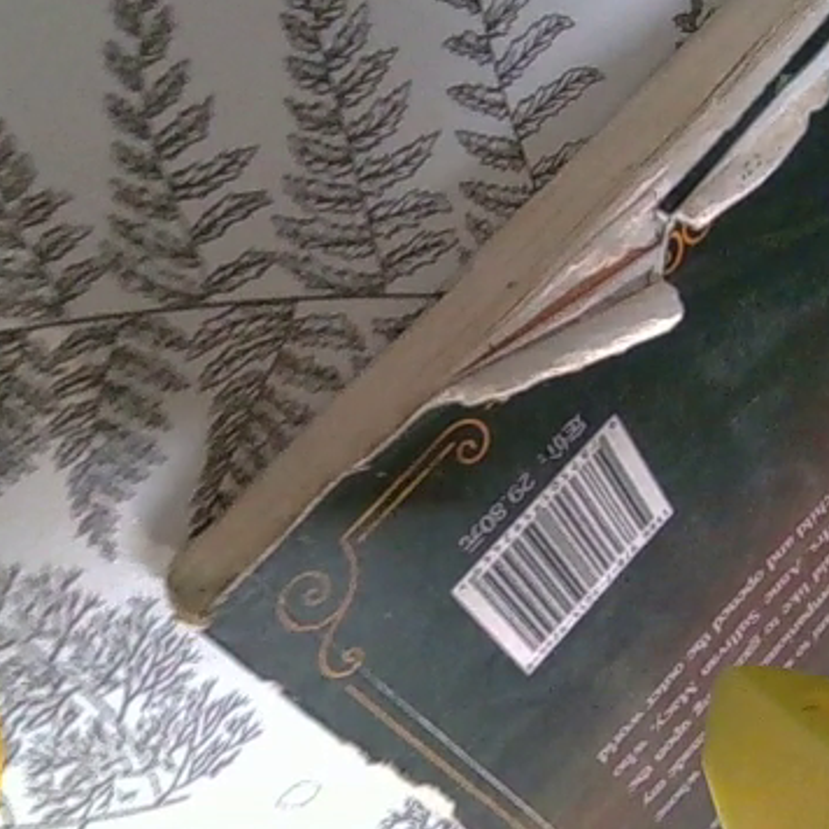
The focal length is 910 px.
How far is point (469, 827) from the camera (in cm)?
13.0
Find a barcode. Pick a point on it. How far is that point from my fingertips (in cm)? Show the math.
Where the fingertips would meet: pixel (353, 710), depth ~ 9.4 cm
Barcode: pixel (599, 511), depth ~ 12.0 cm
Ahead = object depth - fingertip depth = 12.0 - 9.4 = 2.6 cm
Right of the fingertips ~ 3.3 cm
Down from the fingertips ~ -1.7 cm
Distance = sqrt(ahead**2 + right**2 + down**2) = sqrt(2.6**2 + 3.3**2 + (-1.7)**2) = 4.5 cm
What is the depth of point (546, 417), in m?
0.112
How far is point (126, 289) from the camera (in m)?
0.090
